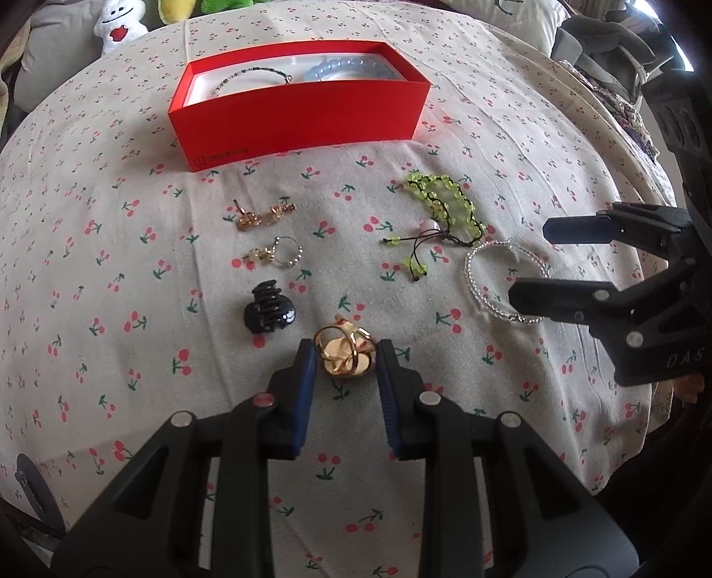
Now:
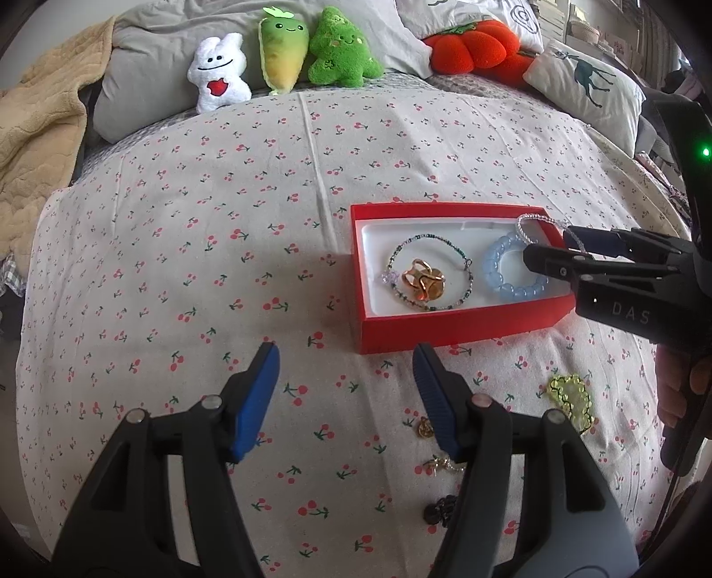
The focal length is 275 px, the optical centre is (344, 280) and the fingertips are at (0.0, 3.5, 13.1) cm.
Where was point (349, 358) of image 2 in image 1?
[181, 174]
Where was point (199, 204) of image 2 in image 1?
[93, 118]
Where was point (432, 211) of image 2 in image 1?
[263, 53]
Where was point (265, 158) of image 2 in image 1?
[147, 71]
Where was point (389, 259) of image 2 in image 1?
[215, 89]
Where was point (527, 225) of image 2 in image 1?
[368, 57]
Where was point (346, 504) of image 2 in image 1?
[161, 307]
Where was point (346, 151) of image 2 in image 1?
[215, 50]
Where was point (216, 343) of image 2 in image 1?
[85, 195]
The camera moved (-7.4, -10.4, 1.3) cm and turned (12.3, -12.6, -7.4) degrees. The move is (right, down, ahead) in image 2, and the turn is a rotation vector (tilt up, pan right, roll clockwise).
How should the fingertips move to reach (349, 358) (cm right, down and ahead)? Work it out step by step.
In image 1: (181, 174)
Lens distortion: too large to triangulate
Depth by eye ≈ 18.2 cm
Right of the camera ≈ 0.4 cm
Down from the camera ≈ 5.3 cm
From the fingertips = (right, down, depth) − fingertips = (0.4, 5.3, 18.2) − (0.0, 3.5, 13.1) = (0.4, 1.8, 5.1) cm
Between the fingers? no
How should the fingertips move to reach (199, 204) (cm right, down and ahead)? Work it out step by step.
In image 1: (93, 118)
Lens distortion: too large to triangulate
Depth by eye ≈ 27.2 cm
Right of the camera ≈ -16.4 cm
Down from the camera ≈ -8.5 cm
From the fingertips = (right, down, depth) − fingertips = (-16.4, -8.5, 27.2) − (0.0, 3.5, 13.1) = (-16.4, -12.0, 14.1) cm
Between the fingers? no
